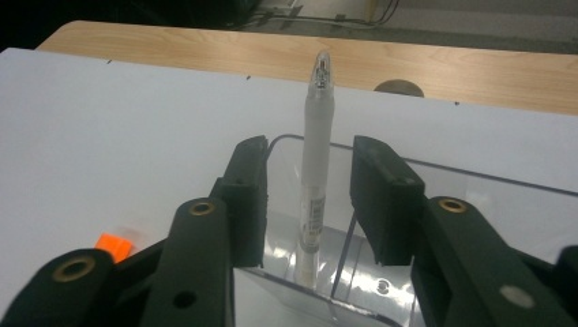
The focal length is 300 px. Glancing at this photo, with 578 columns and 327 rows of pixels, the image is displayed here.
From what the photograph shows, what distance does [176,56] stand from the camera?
39.3 cm

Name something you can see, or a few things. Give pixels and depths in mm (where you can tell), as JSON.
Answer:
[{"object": "clear holder", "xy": [438, 184]}, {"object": "white pen", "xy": [314, 169], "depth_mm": 123}]

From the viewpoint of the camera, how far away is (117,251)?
0.213m

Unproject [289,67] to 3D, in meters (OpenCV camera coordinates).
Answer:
(0.002, -0.113, 0.345)

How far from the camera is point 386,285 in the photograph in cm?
18.7

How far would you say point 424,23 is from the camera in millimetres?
1343

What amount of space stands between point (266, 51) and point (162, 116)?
0.152 meters

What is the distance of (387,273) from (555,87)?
0.245m

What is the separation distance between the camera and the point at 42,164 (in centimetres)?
29.3

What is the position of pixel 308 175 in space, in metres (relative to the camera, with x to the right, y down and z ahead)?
(0.009, 0.005, 0.127)

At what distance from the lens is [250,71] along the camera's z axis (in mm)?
352

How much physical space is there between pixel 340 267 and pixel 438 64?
0.242 m

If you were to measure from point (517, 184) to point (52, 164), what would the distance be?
15.97 inches

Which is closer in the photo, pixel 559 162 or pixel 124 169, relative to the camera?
pixel 559 162

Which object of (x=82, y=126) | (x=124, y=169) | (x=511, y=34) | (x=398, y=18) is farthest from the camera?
(x=398, y=18)

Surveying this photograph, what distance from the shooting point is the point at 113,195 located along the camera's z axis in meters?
0.258

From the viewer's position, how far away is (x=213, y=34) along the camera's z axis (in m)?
0.406

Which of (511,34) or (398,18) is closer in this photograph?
(511,34)
